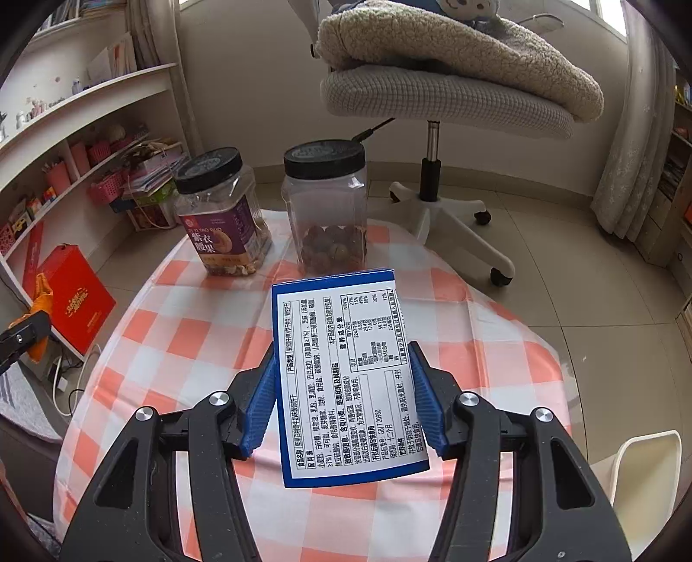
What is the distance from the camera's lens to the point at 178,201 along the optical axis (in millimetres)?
282

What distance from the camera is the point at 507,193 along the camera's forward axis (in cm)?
104.5

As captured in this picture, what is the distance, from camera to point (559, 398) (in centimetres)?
20.4

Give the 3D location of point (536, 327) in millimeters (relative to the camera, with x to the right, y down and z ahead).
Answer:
(494, 117, 556)

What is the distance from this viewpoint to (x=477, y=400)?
7.3cm

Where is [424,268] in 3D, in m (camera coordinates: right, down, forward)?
(0.106, -0.019, 0.352)

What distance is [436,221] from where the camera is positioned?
0.677 m

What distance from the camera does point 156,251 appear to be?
0.921m

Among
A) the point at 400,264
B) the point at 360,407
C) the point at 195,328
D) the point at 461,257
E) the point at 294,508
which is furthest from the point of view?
the point at 461,257

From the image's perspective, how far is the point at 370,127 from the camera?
98.1 cm

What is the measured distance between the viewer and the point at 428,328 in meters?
0.288

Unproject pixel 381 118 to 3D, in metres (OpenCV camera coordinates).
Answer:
(0.146, -0.678, 0.943)

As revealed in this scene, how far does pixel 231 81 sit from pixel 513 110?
1.125 metres

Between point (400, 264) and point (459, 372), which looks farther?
point (400, 264)

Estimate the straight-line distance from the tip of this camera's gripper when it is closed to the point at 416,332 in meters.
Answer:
0.175

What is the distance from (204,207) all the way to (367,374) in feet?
0.932

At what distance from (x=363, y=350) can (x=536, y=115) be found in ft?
1.435

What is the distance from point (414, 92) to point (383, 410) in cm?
34.8

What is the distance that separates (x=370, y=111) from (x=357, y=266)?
213 mm

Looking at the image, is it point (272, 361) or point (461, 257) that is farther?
point (461, 257)

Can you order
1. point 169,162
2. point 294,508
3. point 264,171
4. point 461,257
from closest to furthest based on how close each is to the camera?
point 294,508 → point 461,257 → point 169,162 → point 264,171

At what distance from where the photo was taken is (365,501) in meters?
0.168

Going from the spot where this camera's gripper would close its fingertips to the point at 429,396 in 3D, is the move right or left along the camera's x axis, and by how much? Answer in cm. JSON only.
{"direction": "right", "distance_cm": 2.7}

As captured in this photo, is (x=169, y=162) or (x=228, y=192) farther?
(x=169, y=162)

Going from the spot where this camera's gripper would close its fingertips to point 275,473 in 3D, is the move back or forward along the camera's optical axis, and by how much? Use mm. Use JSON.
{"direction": "forward", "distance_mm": 60}

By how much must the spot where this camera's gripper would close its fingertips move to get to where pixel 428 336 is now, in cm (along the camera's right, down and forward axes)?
(8.9, 2.2, 15.1)
